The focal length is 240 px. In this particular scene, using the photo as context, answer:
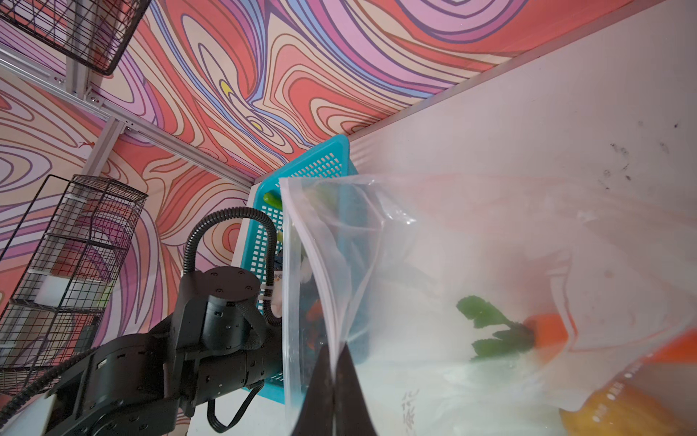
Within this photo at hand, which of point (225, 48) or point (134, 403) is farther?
point (225, 48)

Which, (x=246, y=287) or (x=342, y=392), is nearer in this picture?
(x=342, y=392)

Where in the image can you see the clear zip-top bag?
[471,245]

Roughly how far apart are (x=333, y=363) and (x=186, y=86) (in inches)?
25.70

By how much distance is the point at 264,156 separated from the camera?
73.9cm

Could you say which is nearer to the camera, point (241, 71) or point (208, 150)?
point (241, 71)

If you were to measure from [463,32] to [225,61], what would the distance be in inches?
16.55

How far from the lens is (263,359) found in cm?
25.9

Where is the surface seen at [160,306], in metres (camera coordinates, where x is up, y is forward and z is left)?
(-0.226, 0.663, 0.472)

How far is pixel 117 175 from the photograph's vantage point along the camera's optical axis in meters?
0.64

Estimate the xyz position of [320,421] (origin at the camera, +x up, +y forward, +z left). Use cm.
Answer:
(-4.7, 6.0, 0.3)

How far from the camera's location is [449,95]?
1.399 feet

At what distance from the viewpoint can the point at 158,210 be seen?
68.8cm

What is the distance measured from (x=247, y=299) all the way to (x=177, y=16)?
18.56 inches

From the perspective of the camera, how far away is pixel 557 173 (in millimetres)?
275

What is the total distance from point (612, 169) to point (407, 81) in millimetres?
307

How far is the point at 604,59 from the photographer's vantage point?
283 millimetres

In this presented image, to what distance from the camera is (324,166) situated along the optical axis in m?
0.45
